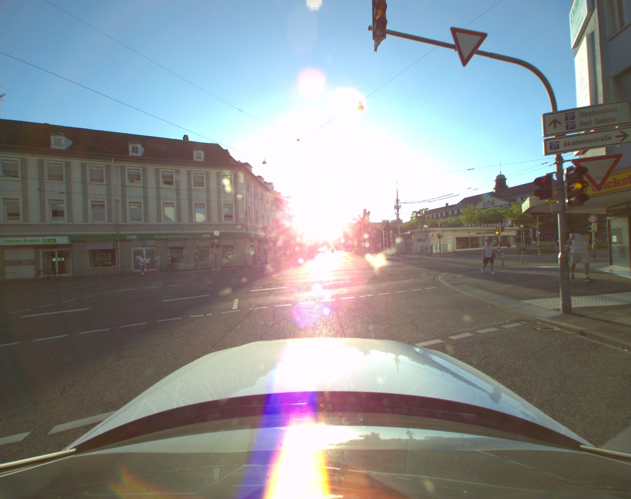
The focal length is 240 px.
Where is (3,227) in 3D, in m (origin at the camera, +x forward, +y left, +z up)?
(20.21, 27.07, 1.70)

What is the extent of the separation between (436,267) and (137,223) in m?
27.3

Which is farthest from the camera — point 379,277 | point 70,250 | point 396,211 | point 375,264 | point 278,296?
point 396,211

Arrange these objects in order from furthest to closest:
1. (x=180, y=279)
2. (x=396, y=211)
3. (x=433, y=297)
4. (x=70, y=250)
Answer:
(x=396, y=211)
(x=70, y=250)
(x=180, y=279)
(x=433, y=297)

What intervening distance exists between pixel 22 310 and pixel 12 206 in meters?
22.1

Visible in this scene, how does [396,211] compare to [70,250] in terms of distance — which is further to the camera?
[396,211]

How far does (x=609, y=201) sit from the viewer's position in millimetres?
9331

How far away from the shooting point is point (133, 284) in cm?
1342

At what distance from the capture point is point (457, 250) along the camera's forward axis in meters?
39.1

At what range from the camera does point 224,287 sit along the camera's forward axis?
1066 cm

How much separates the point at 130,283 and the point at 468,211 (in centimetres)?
6009

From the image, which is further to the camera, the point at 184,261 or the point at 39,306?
the point at 184,261

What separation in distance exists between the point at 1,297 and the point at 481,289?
20.1 metres

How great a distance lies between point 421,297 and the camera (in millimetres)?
7124

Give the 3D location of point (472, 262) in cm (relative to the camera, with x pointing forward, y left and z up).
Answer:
(1871, -1208, -109)

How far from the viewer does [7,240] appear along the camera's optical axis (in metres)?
19.7

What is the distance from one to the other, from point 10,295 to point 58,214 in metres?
21.2

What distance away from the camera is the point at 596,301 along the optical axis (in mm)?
5633

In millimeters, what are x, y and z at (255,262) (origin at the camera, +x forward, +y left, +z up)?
(30119, 8162, -1788)

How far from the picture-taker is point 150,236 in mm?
23587

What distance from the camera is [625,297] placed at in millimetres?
5665

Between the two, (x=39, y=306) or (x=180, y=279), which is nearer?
(x=39, y=306)

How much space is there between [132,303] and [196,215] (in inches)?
777
